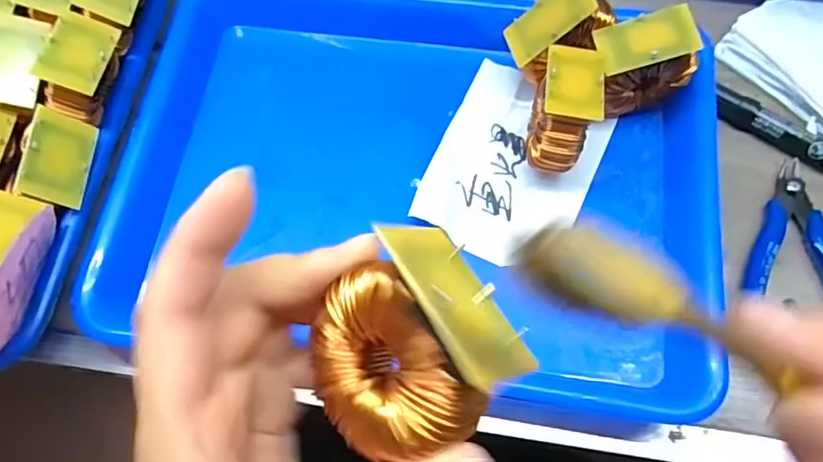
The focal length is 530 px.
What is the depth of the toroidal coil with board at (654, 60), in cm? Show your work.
Edge pixels: (604, 75), (703, 45)
Real span ≈ 6.0 cm
Apparent span = √((703 - 604)² + (75 - 45)²) = 103 px
Distance from the camera = focal length × real span / apparent span = 530 × 6.0 / 103 = 30.9 cm
